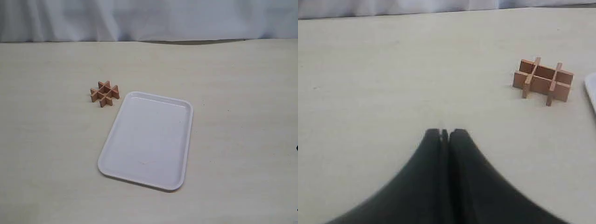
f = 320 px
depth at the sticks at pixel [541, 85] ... 44.0 centimetres
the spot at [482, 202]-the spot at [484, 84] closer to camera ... the spot at [482, 202]
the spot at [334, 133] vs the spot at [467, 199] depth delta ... 30.7 centimetres
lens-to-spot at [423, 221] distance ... 6.2 centimetres
